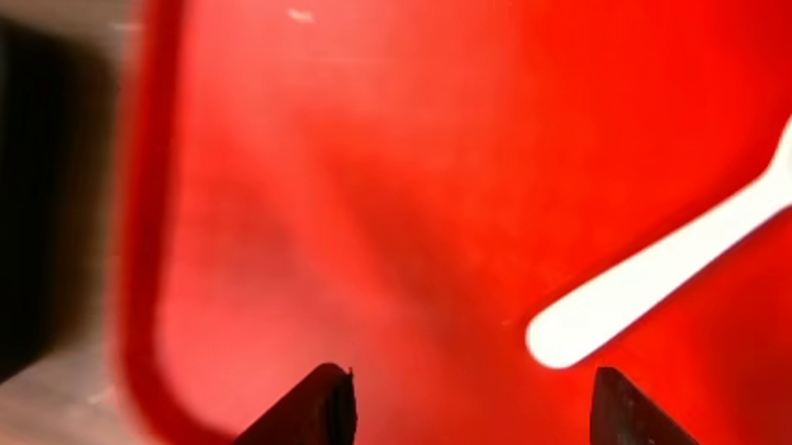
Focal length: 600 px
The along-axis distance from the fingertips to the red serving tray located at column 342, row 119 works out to 0.16 m.
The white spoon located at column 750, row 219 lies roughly 0.15 m from the fingertips.
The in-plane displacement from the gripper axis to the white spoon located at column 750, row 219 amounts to 0.10 m to the right and 0.03 m down.
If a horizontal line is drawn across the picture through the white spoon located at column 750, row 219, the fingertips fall below it.
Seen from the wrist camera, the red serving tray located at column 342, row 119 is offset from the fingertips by 0.05 m to the left.
